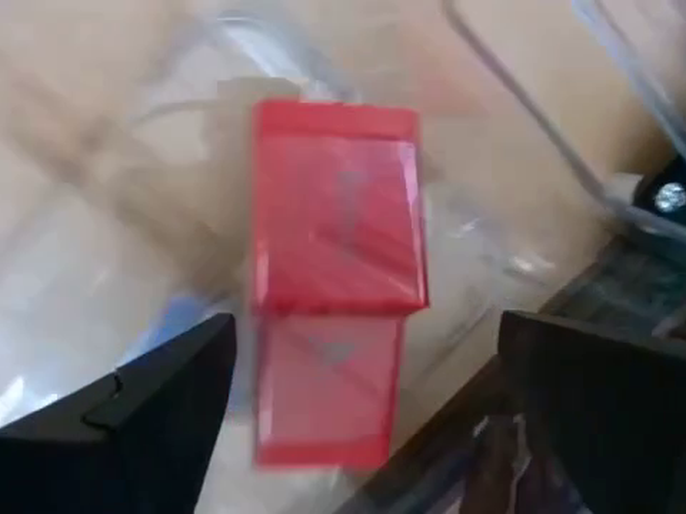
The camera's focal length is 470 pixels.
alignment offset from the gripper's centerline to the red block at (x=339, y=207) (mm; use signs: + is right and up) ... [-8, 23]
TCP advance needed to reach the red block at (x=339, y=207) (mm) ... 30
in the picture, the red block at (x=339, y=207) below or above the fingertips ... above
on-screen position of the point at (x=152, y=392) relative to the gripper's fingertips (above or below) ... below
